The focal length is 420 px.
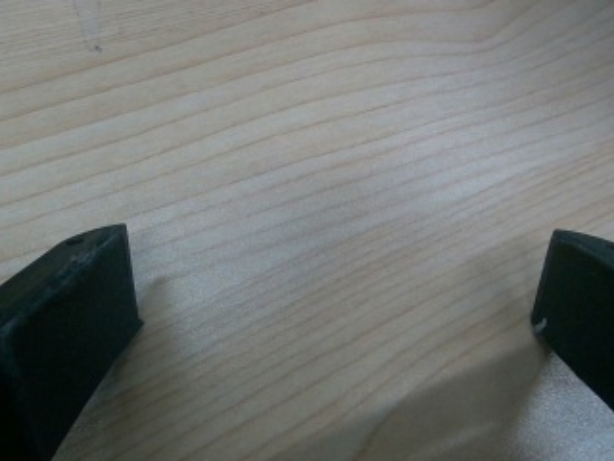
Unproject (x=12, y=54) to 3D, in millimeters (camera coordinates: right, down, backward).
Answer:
(-96, -57, -132)

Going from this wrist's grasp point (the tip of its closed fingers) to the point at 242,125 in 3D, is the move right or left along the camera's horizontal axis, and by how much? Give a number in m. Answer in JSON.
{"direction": "left", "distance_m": 0.026}

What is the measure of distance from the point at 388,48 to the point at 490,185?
57mm

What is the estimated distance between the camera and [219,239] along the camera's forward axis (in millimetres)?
109

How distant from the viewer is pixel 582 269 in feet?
0.244

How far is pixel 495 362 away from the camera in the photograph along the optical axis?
9.9 cm

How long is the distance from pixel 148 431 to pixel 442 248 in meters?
0.083

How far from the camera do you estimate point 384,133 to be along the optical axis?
0.124 metres

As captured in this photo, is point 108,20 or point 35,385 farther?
point 108,20

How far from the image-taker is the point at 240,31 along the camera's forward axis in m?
0.139

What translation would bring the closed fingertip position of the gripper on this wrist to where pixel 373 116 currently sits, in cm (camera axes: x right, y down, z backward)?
(1.4, -4.2, -1.3)

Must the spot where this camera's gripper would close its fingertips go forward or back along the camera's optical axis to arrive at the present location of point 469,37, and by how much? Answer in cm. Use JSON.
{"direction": "forward", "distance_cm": 2.7}

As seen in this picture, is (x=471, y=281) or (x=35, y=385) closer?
(x=35, y=385)

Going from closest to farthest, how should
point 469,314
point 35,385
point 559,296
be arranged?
point 35,385
point 559,296
point 469,314

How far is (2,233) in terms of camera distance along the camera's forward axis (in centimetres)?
10.8

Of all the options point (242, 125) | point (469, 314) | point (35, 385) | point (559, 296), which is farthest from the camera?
point (242, 125)

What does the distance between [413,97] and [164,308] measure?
96mm

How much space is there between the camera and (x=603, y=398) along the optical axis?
0.071m

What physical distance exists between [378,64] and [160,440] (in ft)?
0.403

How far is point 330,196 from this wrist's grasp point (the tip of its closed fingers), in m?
0.017

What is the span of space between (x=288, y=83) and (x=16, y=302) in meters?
0.099

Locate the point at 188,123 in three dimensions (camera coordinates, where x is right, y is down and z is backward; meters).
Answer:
(-0.035, -0.032, -0.124)

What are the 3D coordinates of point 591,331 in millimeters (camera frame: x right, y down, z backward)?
(49, 17, -72)

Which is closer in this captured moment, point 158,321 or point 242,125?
point 158,321

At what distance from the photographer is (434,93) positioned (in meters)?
0.131

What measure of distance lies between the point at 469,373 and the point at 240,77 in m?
0.106

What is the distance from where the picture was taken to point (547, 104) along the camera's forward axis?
13.1 cm
